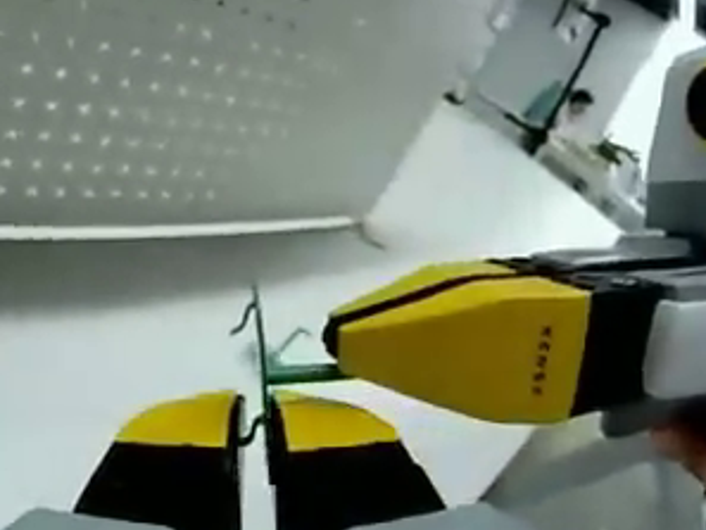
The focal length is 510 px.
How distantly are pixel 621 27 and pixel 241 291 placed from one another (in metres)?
5.847

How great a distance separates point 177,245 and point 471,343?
421mm

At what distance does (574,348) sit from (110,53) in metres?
0.331

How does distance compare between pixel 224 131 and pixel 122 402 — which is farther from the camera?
pixel 224 131

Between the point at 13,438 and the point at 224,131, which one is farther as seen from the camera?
the point at 224,131

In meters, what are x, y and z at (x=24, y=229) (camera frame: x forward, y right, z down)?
(0.358, -0.271, -0.019)

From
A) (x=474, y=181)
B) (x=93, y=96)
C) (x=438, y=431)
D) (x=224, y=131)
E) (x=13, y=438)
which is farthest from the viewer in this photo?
(x=474, y=181)

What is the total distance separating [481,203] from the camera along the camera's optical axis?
3.663 feet

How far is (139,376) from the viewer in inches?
13.13

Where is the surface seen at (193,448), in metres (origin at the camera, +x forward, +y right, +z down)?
(0.085, -0.027, 0.035)

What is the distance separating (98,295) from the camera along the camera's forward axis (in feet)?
1.193

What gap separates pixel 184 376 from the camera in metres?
0.358

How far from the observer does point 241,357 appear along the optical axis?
0.405 m

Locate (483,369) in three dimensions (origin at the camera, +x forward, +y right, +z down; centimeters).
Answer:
(9.3, 2.5, 2.0)

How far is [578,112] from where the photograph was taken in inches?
191.88

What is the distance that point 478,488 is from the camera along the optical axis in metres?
0.425

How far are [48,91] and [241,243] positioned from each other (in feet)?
0.901

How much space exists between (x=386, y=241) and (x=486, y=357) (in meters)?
0.619

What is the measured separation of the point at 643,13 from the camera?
4.512 metres

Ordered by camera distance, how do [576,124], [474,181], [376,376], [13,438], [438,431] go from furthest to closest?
[576,124] > [474,181] > [438,431] > [13,438] > [376,376]

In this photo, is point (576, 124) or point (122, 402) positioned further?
point (576, 124)

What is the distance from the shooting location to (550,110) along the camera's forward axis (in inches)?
87.91

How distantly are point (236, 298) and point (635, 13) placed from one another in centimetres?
595.0
